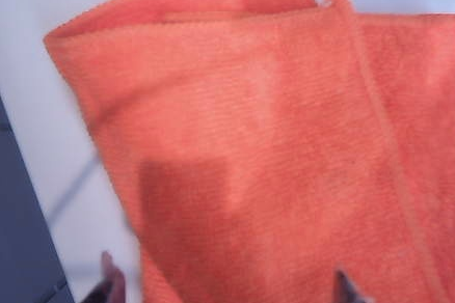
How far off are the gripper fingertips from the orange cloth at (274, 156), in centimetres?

8.0

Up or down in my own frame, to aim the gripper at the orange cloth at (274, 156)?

down

